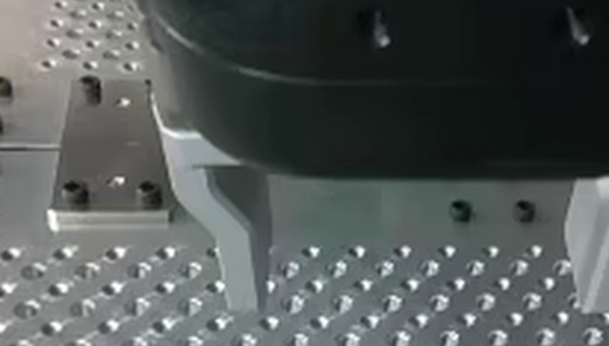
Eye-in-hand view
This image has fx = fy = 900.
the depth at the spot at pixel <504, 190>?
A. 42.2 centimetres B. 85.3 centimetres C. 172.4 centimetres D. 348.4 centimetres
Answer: A
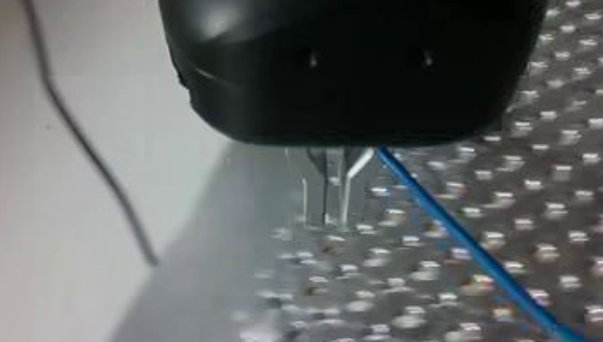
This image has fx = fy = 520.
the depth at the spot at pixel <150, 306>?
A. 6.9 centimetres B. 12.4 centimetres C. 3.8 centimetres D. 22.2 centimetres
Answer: D
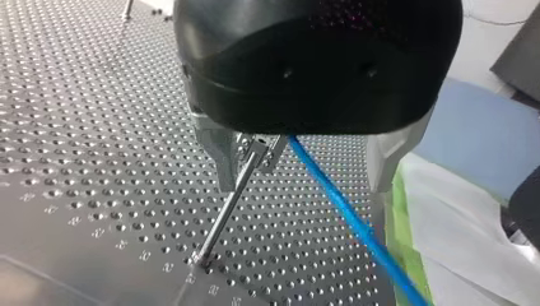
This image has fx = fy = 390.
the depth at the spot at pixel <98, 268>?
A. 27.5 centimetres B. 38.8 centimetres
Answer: A
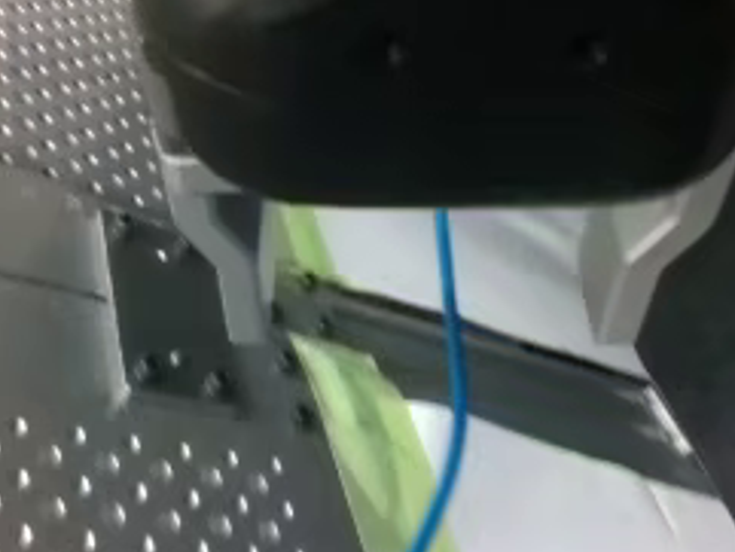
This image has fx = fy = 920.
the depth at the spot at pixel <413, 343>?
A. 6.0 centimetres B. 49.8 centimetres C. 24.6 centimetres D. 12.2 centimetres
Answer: B
